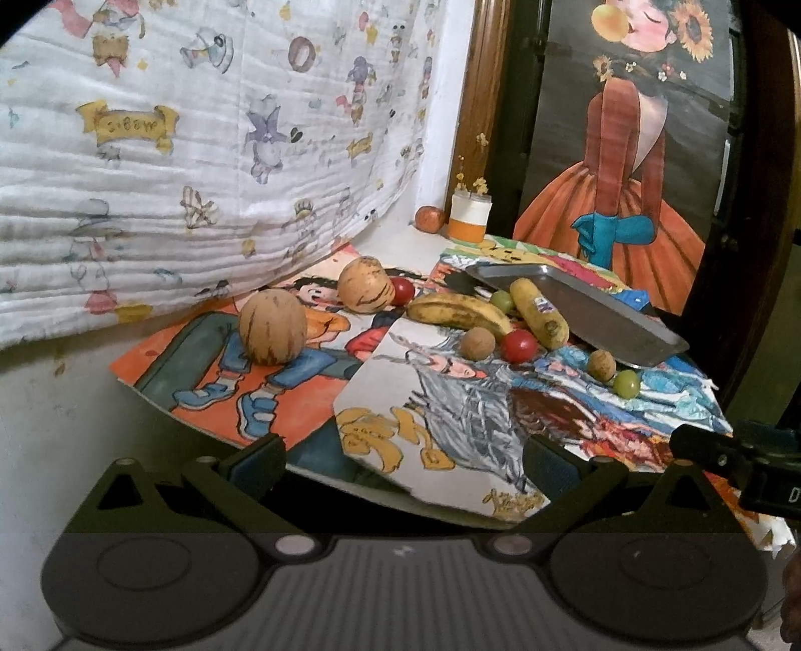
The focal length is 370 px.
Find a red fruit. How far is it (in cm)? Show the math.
Position in the image: (518, 346)
Opposite edges: (510, 332), (527, 361)
Size in pixels = sqrt((527 - 510)^2 + (361 - 332)^2) = 34 px
Actual size: about 2.8 cm
Distance from the camera = focal length * actual size / size in pixels = 370 * 2.8 / 34 = 30.5 cm
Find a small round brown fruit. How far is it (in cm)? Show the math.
Position in the image: (274, 326)
Opposite edges: (273, 289), (273, 365)
Size in pixels = 365 - 289 = 76 px
Actual size: about 5.1 cm
Distance from the camera = focal length * actual size / size in pixels = 370 * 5.1 / 76 = 24.8 cm
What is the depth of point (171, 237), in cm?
20.1
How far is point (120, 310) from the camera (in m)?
0.182
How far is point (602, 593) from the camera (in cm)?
4.1
